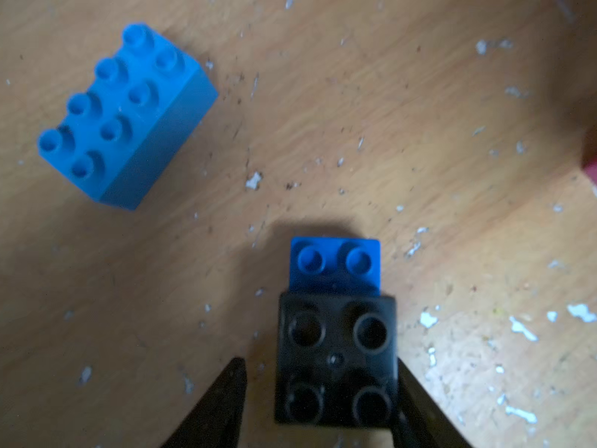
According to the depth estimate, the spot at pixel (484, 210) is 10.0 centimeters from the camera.
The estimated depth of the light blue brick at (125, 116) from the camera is 9.5 centimeters.
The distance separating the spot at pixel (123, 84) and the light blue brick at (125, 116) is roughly 1.2 centimeters.
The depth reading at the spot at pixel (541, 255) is 9.6 centimeters.
